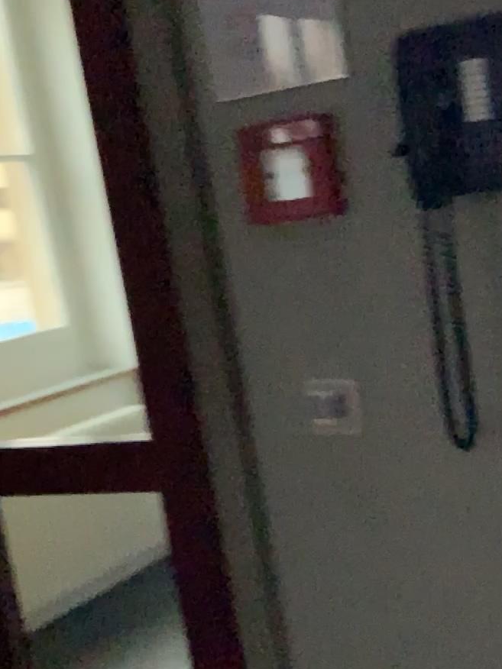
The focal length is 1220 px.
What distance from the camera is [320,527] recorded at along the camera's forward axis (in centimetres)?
182

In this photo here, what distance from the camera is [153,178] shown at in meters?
1.91

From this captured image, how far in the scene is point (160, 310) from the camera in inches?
76.0

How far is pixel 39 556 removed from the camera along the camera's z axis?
15.0 ft

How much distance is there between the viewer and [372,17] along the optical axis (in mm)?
1652

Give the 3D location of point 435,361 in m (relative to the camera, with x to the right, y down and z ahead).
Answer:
(0.25, 0.04, 1.67)

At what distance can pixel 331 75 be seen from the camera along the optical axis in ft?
5.53

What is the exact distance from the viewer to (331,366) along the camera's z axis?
1763 mm

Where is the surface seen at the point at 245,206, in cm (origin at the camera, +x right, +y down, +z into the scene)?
(-1, -18, 179)

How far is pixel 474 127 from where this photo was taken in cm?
152

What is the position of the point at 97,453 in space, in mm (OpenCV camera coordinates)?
(-257, 199, 2068)

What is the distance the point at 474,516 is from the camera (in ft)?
5.53
